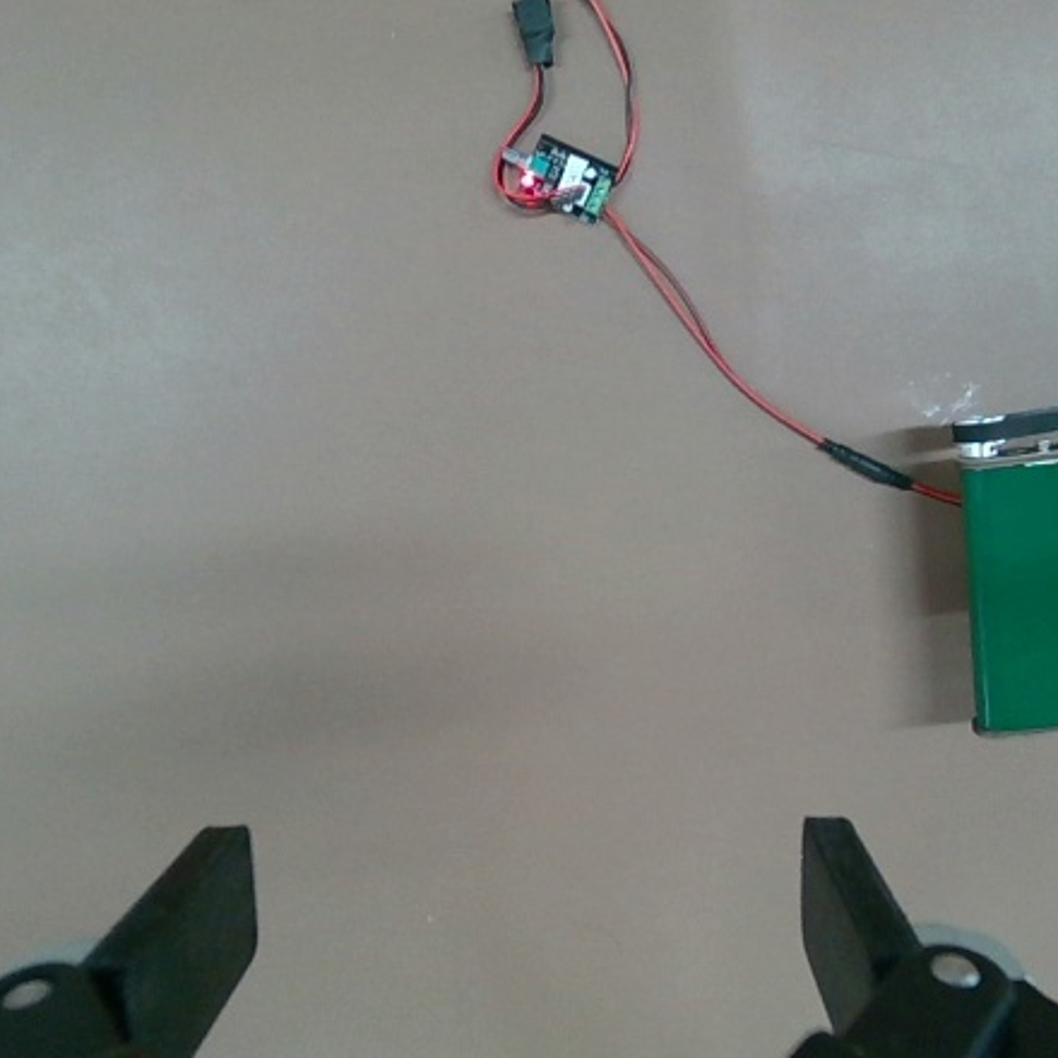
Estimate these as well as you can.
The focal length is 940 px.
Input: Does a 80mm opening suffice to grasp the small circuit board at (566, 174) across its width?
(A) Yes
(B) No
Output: A
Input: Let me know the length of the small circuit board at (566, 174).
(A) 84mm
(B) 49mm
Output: B
